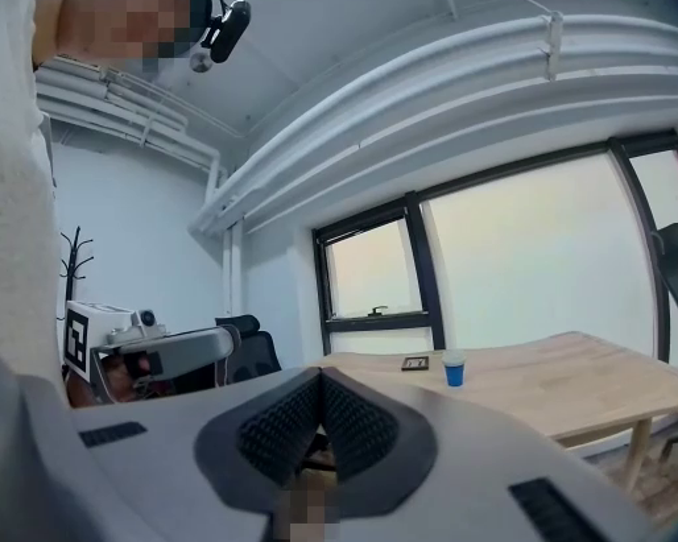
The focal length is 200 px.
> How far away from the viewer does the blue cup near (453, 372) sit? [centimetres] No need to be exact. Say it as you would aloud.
fifty-six centimetres
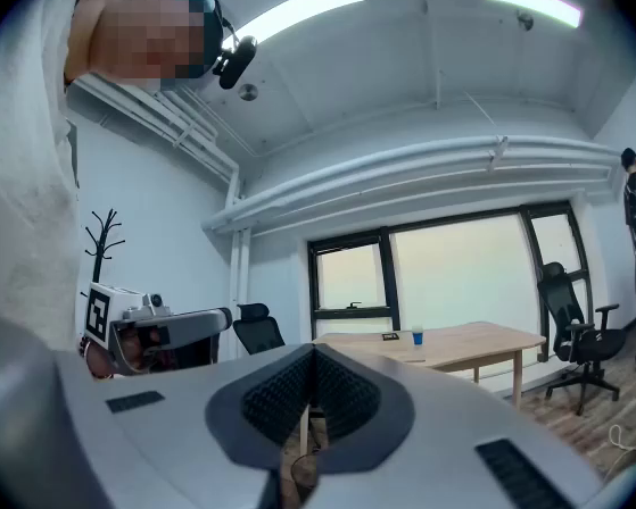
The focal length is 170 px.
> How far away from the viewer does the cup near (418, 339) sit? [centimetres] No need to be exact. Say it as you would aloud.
eighty-nine centimetres
